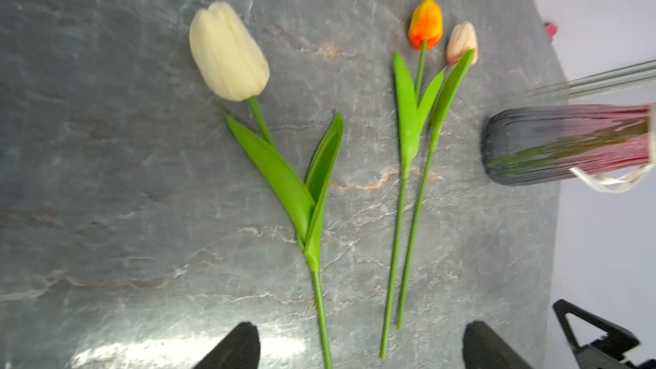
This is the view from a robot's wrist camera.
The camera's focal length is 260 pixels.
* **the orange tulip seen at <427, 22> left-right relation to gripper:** right
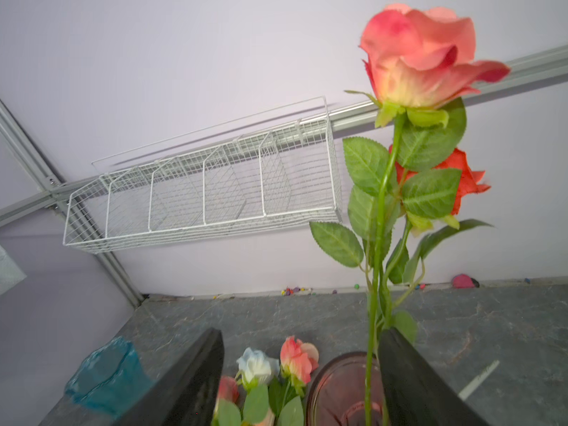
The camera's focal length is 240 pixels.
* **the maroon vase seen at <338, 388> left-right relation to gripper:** right
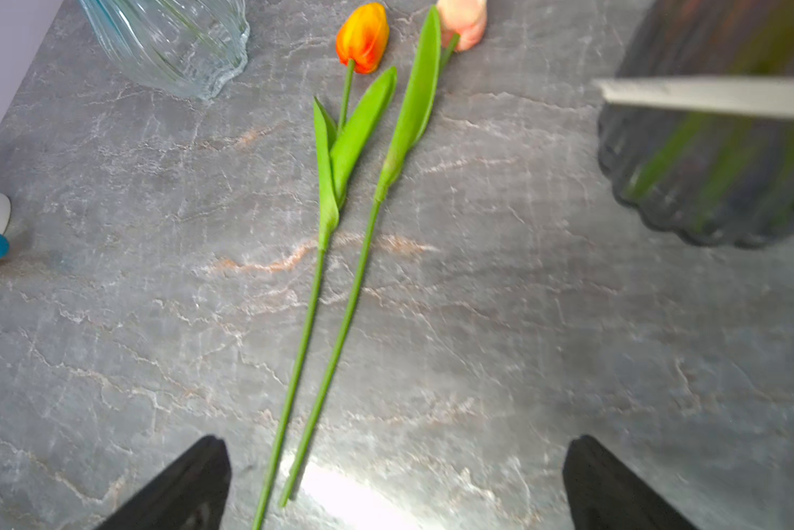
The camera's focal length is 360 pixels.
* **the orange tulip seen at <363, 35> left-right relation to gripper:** left
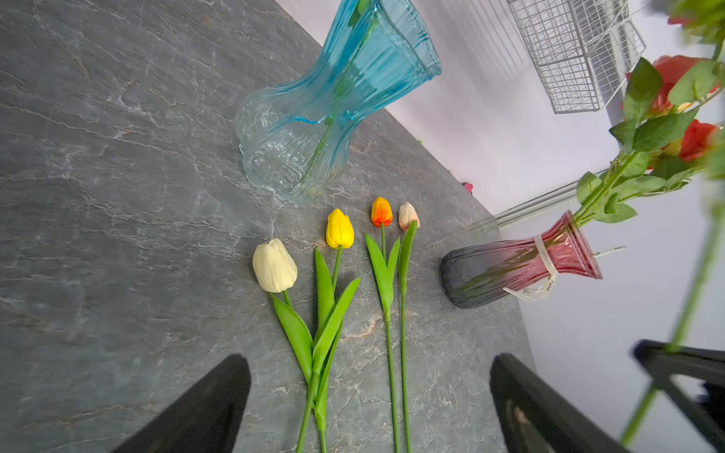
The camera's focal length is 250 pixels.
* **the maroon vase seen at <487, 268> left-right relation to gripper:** right
